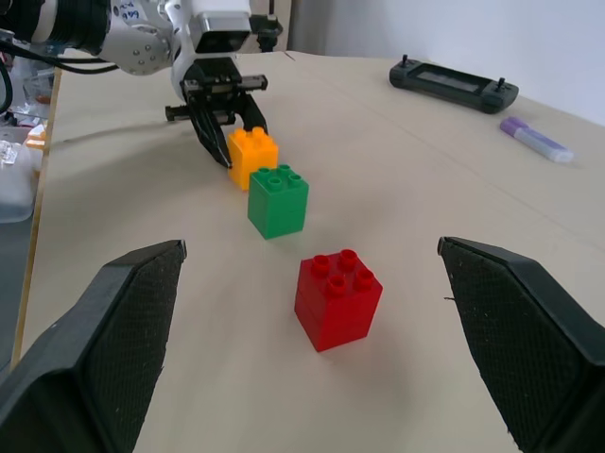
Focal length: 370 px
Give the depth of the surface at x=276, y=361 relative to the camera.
Approximately 183 mm
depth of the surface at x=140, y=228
Approximately 253 mm
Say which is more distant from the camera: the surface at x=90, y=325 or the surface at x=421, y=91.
The surface at x=421, y=91
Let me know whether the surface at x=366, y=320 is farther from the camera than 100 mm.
Yes
